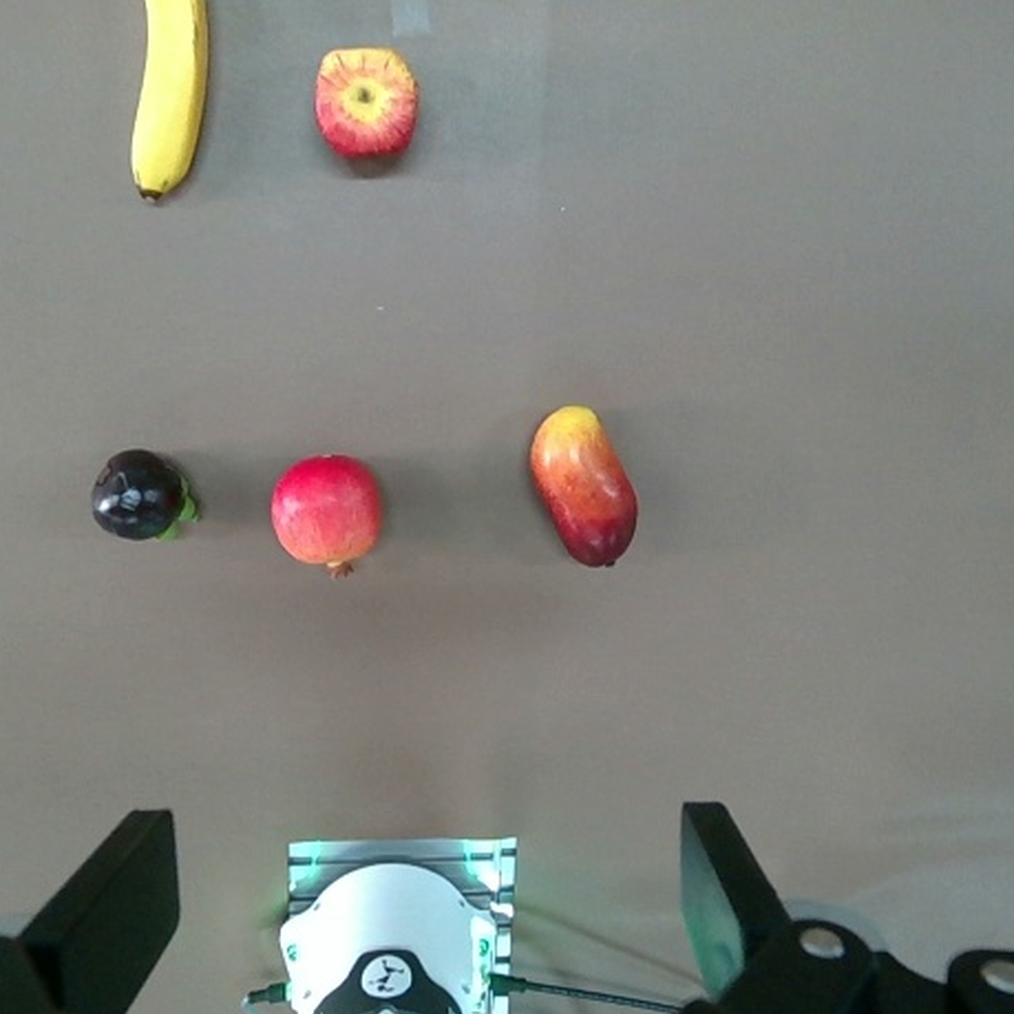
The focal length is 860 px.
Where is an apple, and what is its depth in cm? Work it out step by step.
Location: (367, 107)
Opposite edges: (366, 47), (366, 155)
Span in pixels = 155 - 47 = 108 px
Physical span ≈ 6.2 cm
Depth = focal length · physical span / span in pixels = 860 · 6.2 / 108 = 49.4 cm
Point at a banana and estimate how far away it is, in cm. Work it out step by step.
Location: (175, 76)
Opposite edges: (143, 81), (207, 82)
Span in pixels = √((207 - 143)² + (82 - 81)²) = 64 px
Physical span ≈ 3.8 cm
Depth = focal length · physical span / span in pixels = 860 · 3.8 / 64 = 51.1 cm
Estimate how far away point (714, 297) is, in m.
0.624
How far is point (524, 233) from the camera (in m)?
0.600
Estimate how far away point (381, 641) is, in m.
0.679
